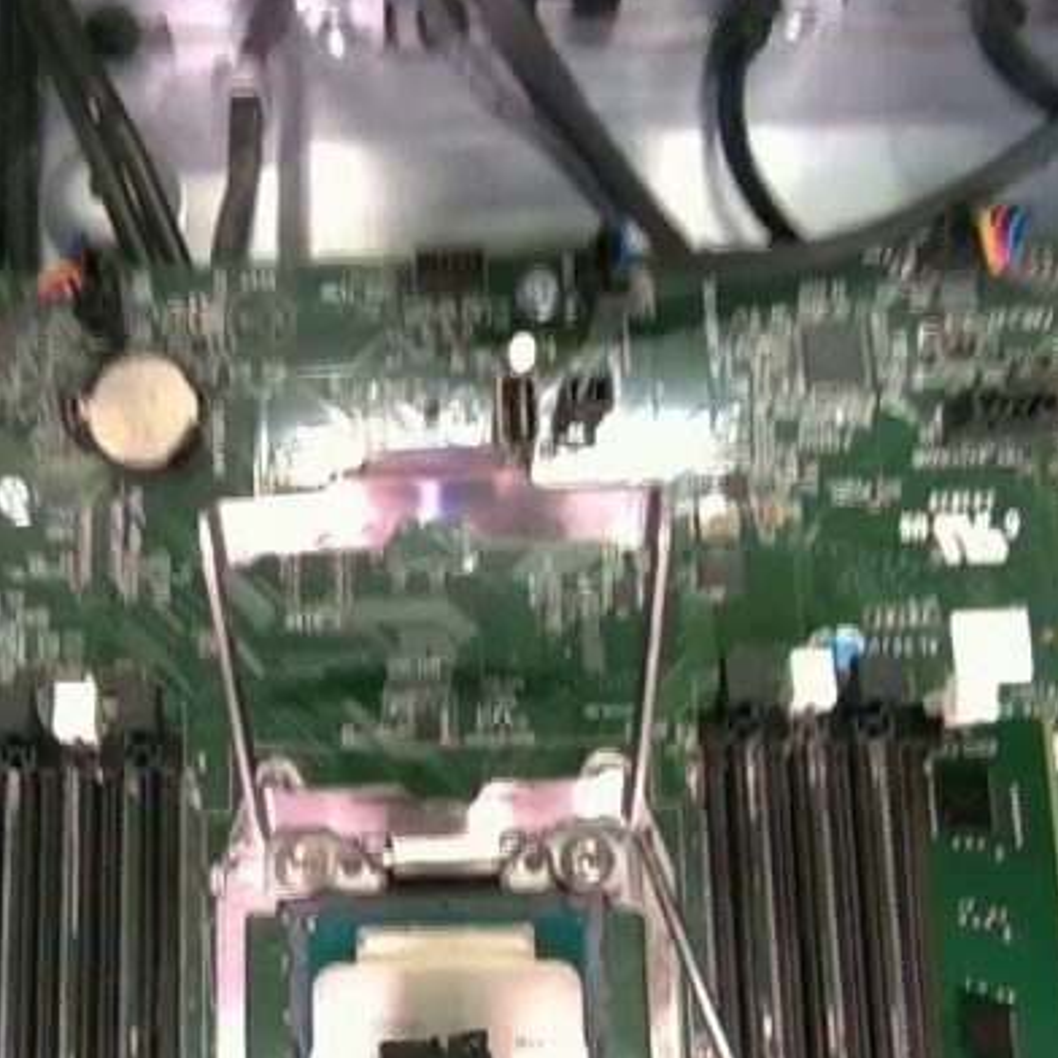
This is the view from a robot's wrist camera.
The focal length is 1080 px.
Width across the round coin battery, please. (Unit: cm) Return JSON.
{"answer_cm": 2.3}
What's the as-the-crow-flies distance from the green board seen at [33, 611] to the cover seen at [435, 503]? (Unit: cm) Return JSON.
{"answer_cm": 7.3}
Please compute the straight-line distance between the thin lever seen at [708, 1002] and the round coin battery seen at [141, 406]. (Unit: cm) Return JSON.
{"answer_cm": 13.8}
